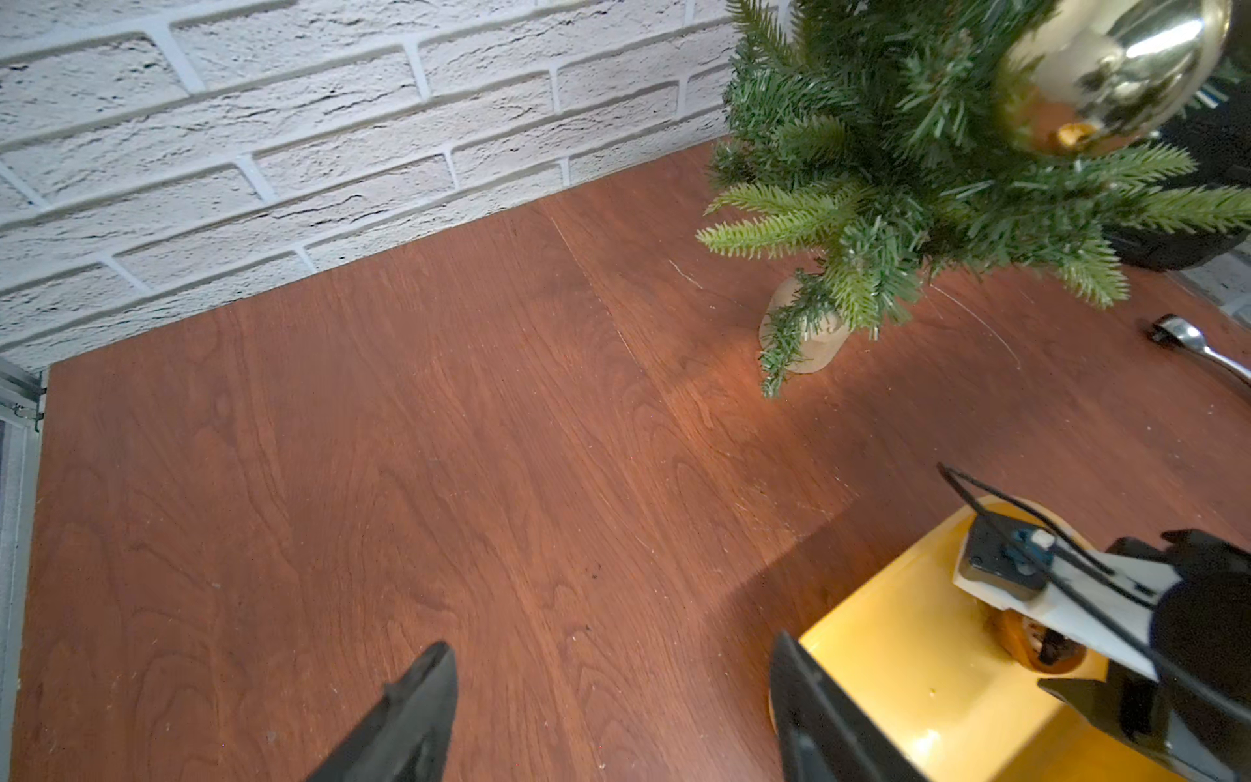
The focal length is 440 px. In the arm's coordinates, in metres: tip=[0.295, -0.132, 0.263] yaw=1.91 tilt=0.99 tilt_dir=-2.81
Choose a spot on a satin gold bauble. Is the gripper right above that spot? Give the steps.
Satin gold bauble: pixel (1114, 63)
Spot straight below the gripper: (612, 668)
Error right in the picture ≈ 0.163 m
Error up in the picture ≈ 0.156 m
Picture right, in the arm's axes = (cos(yaw), sin(yaw)) = (cos(1.91), sin(1.91)) = (-0.333, 0.943)
Picture up, in the arm's axes = (-sin(yaw), cos(yaw)) = (-0.943, -0.333)
Move = error right · picture right + error up · picture up = 0.163 · (-0.333, 0.943) + 0.156 · (-0.943, -0.333) = (-0.201, 0.102) m
New position = tip + move = (0.295, -0.132) + (-0.201, 0.102) = (0.094, -0.030) m
Length of the move = √((-0.201)² + 0.102²) = 0.225 m
Lined up (within 0.02 m)? 0.225 ≥ 0.02, so no
